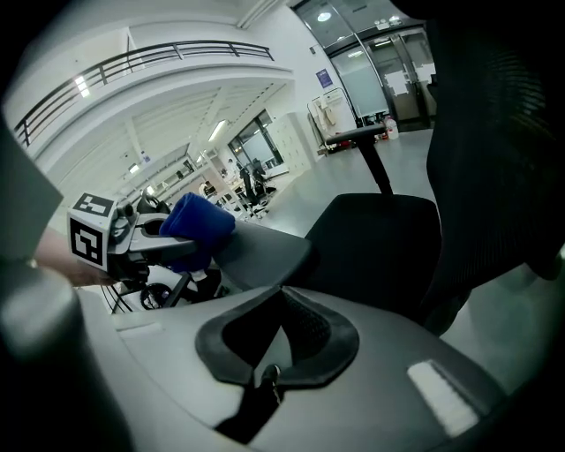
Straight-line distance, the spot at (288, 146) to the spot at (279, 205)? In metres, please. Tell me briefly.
2.34 m or so.

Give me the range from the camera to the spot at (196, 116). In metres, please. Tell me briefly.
Approximately 2.31 m.

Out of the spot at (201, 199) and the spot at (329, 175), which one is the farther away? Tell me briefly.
The spot at (329, 175).

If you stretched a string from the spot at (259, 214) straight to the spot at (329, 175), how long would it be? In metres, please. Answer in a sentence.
I get 1.52 m.

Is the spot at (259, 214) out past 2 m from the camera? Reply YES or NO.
YES

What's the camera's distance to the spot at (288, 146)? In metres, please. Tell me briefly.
About 3.74 m from the camera.

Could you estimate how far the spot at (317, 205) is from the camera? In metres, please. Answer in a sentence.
I'd say 1.79 m.

